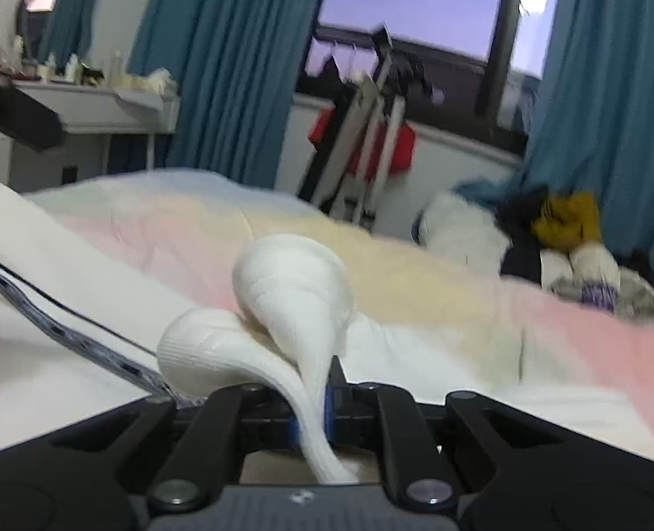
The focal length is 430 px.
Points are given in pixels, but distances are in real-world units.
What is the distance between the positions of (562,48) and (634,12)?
437 millimetres

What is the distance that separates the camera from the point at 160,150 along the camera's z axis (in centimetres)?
183.5

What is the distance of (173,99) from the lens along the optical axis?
1667mm

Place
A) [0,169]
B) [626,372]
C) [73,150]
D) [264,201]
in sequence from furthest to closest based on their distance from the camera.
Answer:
[73,150], [0,169], [264,201], [626,372]

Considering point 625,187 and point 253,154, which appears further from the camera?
point 253,154

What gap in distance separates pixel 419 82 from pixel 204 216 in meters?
0.95

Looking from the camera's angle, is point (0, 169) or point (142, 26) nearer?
point (0, 169)

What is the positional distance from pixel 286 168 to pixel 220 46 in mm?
638

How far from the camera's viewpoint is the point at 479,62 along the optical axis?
1.64m

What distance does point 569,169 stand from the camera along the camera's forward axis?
1.37 metres

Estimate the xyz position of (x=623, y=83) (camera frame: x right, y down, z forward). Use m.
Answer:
(1.145, -0.693, 1.270)

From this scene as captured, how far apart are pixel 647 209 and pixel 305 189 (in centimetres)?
134.2

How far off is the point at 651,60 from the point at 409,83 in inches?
41.01

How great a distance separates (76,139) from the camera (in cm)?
165.3

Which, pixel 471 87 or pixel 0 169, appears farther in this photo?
pixel 471 87

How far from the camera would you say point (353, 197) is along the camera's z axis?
1529 millimetres

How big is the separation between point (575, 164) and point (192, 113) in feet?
5.24

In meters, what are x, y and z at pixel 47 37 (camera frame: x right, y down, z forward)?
(-1.061, -0.887, 1.243)

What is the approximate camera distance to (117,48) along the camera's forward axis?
5.517 feet

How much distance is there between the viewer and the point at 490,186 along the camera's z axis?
1.42 metres

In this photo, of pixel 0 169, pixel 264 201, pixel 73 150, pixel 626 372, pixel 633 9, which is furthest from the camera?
pixel 73 150

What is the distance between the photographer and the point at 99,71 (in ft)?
4.70

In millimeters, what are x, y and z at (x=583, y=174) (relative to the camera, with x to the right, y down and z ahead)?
(957, -338, 1394)
